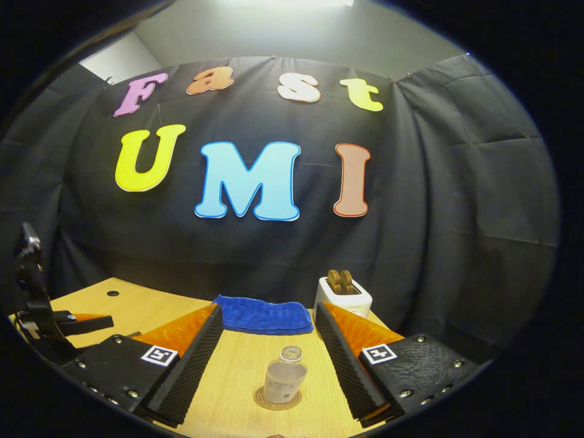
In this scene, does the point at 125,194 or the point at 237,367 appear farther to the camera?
the point at 125,194

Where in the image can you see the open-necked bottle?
[284, 379]

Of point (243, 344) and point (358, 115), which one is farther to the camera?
point (358, 115)

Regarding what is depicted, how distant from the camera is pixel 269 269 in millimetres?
594

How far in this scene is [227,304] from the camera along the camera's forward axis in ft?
1.717

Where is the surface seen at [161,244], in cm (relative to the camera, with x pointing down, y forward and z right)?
(9.7, 55.3, -44.6)

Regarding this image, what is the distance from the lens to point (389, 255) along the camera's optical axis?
2.081ft

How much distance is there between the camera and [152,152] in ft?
1.817

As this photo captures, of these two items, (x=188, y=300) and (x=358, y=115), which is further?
(x=358, y=115)

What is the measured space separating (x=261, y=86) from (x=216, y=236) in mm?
700

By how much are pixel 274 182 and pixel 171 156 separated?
390 mm

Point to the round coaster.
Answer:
[276, 402]

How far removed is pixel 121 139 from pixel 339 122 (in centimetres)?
91.9

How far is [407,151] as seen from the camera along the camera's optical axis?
2.152 ft

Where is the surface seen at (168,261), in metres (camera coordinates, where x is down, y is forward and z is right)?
(0.168, 0.557, -0.422)

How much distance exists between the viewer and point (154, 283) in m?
0.553

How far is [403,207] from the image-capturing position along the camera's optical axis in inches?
25.31

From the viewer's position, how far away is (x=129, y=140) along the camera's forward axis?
1.744 ft

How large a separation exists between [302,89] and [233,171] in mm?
503
